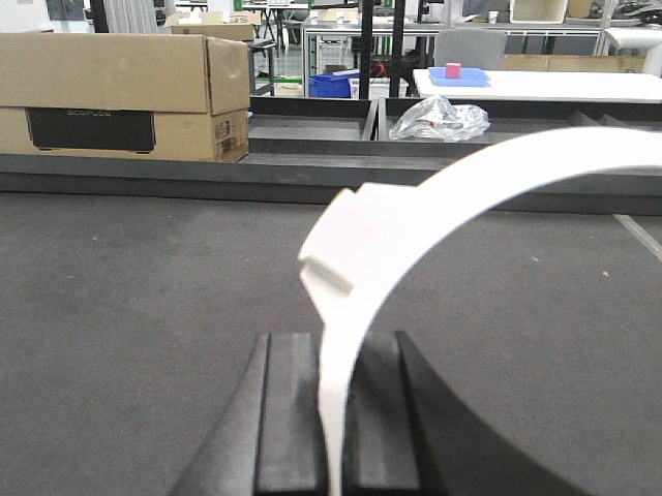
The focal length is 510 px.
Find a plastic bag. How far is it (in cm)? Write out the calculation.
Position in the image: (440, 118)
Edges: (401, 117), (487, 119)
Apparent size = √((487 - 401)² + (119 - 117)²) = 86 px
Actual size ≈ 25.9 cm
Depth = focal length · actual size / apparent size = 510 · 25.9 / 86 = 153.6 cm
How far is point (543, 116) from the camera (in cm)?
177.2
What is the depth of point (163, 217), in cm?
90.0
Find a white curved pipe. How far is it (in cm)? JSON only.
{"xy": [465, 186], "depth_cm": 8.9}
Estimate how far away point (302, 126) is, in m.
1.629
